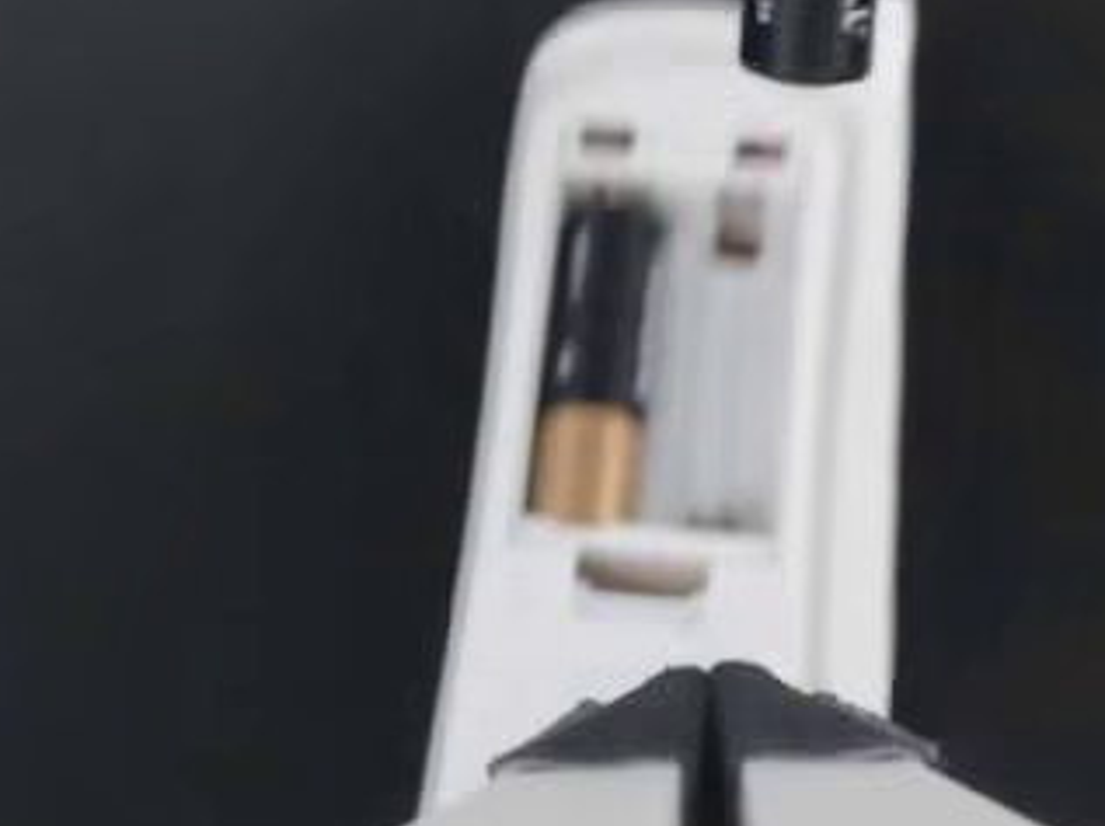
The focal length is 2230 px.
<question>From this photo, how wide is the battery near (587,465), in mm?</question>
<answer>13mm</answer>
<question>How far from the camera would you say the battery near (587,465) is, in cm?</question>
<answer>28.0cm</answer>
